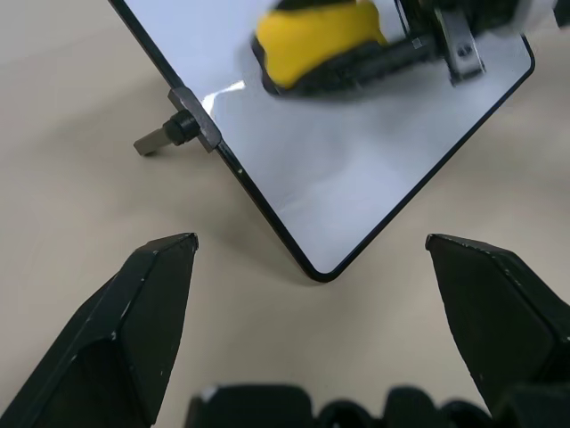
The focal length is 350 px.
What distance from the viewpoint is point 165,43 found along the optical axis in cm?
15.2

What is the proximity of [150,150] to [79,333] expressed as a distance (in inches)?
6.07

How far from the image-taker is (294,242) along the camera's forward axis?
17.5 cm

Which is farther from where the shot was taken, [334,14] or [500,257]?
[334,14]

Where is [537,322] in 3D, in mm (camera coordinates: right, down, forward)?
(45, 19, 62)

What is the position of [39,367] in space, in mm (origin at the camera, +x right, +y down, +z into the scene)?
(-39, 24, 55)

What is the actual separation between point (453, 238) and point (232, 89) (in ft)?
0.389

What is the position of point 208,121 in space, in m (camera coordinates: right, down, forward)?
(-0.033, -0.040, 0.150)

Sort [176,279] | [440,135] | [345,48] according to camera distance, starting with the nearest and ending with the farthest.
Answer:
[176,279], [345,48], [440,135]

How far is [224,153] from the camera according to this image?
0.161 meters

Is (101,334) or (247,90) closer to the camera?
(101,334)

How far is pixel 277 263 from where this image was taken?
0.189 m

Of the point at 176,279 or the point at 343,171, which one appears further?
the point at 343,171

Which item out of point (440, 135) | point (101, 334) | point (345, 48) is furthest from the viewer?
point (440, 135)

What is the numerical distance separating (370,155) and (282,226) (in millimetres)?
68

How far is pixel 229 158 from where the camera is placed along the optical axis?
0.162 m

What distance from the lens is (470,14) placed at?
16.5cm

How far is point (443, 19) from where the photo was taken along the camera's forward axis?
0.542 ft

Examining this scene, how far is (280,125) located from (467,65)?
93 mm

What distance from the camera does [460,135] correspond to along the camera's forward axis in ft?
0.774

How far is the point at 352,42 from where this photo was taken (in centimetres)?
16.5

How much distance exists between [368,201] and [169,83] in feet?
0.387
